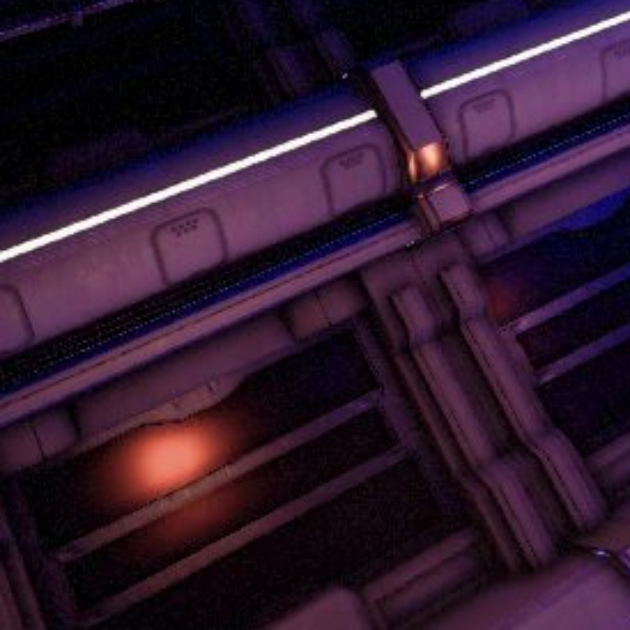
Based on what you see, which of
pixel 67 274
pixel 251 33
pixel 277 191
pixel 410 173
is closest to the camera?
pixel 67 274

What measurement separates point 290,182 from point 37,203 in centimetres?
225

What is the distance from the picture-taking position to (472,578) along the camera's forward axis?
25.2 ft

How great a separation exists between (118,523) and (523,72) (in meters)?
5.80

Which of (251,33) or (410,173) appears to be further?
(251,33)

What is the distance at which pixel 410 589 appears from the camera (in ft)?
24.5

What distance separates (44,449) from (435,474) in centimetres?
373

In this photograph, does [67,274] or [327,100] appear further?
[327,100]

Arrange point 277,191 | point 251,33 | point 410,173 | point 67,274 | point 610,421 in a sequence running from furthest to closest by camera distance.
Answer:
1. point 610,421
2. point 251,33
3. point 410,173
4. point 277,191
5. point 67,274

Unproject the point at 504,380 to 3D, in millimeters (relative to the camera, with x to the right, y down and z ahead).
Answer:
(1752, 532, 7851)

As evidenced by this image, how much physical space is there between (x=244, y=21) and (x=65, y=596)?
230 inches

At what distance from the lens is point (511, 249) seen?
8.53 meters

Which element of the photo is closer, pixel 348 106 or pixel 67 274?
pixel 67 274

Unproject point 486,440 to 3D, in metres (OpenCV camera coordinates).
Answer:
(1.52, 1.07, 7.71)

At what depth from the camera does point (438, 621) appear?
7308mm

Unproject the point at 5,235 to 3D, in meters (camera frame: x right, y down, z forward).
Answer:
(-2.56, -0.65, 5.75)

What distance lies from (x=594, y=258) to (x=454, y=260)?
2.02 m

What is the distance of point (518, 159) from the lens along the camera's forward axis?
7.89 metres

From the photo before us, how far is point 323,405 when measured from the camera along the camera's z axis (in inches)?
303

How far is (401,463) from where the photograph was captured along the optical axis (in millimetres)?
7873

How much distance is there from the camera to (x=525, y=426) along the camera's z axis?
7840mm

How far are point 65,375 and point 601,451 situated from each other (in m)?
5.37

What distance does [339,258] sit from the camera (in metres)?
6.96
